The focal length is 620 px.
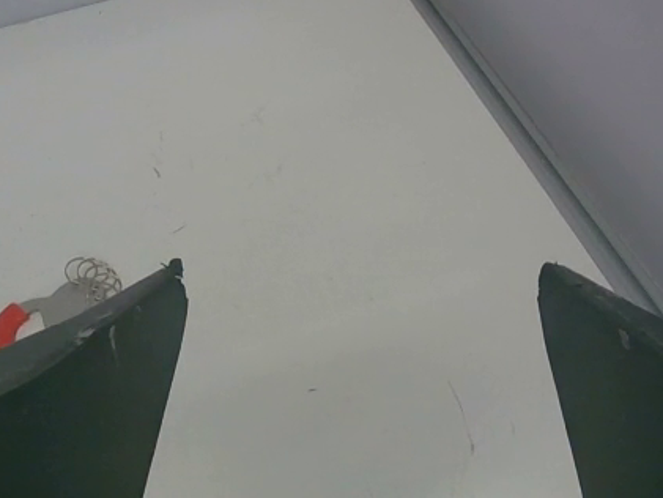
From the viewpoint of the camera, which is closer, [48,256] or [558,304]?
[558,304]

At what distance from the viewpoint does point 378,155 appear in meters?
0.511

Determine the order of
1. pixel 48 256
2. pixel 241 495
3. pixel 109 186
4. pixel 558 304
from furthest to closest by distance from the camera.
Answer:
pixel 109 186, pixel 48 256, pixel 241 495, pixel 558 304

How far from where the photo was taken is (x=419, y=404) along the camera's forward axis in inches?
15.41

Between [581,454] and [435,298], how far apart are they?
31.2 cm

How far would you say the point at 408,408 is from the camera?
39.1 centimetres

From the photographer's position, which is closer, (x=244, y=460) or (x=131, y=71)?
(x=244, y=460)

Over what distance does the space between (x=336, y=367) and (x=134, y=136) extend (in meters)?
0.290

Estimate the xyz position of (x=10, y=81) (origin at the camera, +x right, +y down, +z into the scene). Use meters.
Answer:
(-0.318, -0.167, 0.613)

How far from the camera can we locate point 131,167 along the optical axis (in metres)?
0.533

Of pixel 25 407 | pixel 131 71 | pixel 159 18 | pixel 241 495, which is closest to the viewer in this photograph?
pixel 25 407

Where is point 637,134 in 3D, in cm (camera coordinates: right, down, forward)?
(22.4, -8.4, 43.3)

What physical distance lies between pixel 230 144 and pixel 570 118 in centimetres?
29.4

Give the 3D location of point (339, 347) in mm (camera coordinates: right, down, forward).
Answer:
(6, 66, 420)

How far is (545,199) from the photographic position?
18.39 inches

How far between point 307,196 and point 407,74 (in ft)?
0.538

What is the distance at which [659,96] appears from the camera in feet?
1.299

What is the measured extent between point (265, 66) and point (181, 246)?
210 millimetres

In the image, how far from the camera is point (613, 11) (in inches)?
16.18

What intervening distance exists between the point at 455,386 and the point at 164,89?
0.388 meters

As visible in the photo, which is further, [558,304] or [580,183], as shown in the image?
[580,183]

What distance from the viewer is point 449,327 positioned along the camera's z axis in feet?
1.373

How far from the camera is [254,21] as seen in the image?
0.631 metres
